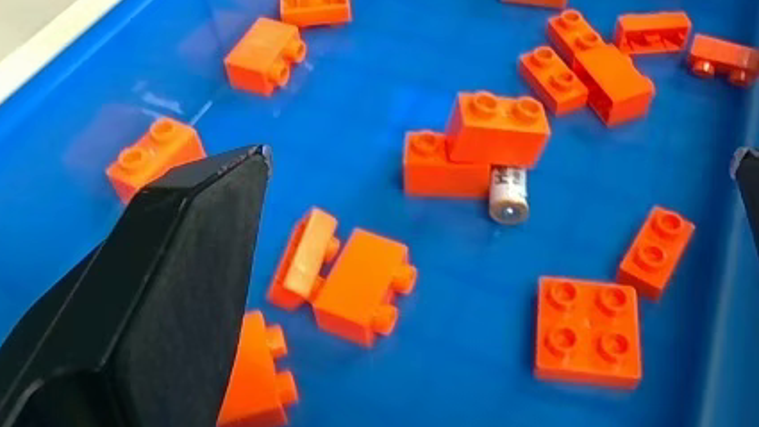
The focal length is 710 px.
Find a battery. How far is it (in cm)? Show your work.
Location: (509, 181)
Endpoints: (508, 167), (508, 224)
Size in the image = 224 - 167 = 57 px
True size ~ 2.0 cm
Distance from the camera = focal length * true size / size in the image = 710 * 2.0 / 57 = 24.9 cm
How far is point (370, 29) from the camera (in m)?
0.319
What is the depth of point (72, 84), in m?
0.222
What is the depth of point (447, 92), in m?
0.292
